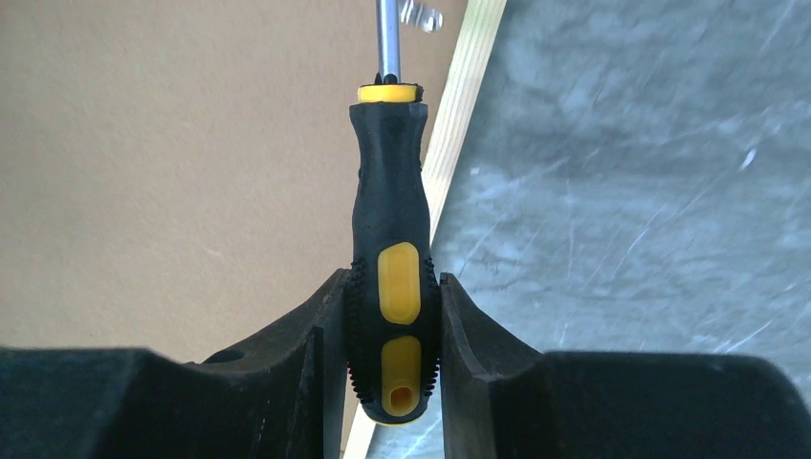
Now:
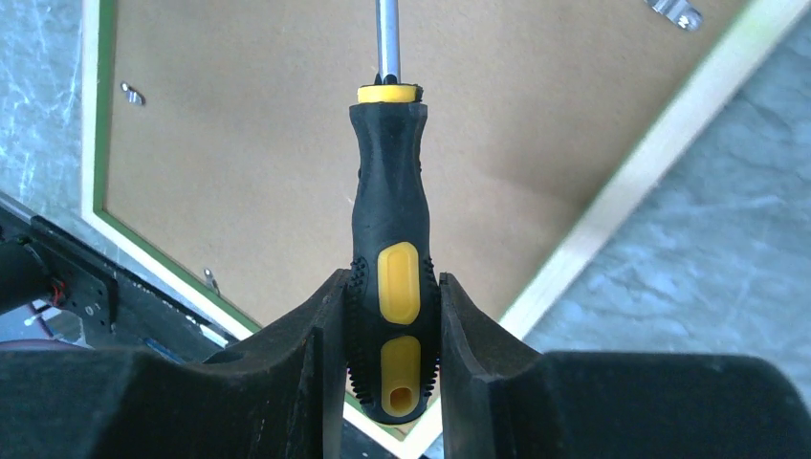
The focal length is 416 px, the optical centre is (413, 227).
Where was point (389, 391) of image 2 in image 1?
moved
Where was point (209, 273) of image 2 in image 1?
hidden
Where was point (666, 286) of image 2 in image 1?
[513, 253]
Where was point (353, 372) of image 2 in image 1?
on the gripper
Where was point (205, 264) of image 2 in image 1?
hidden
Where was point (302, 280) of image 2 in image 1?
[198, 344]
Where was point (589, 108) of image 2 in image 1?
hidden
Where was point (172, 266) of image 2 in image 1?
hidden
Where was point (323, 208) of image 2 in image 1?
[194, 270]
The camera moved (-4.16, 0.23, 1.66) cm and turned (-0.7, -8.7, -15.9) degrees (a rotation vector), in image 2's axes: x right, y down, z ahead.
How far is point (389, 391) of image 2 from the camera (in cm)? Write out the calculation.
In image 1: it moved, so can't triangulate
Depth by eye ≈ 11.8 cm
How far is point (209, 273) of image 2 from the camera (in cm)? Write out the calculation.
In image 1: hidden, so can't triangulate
Depth by eye ≈ 31.6 cm
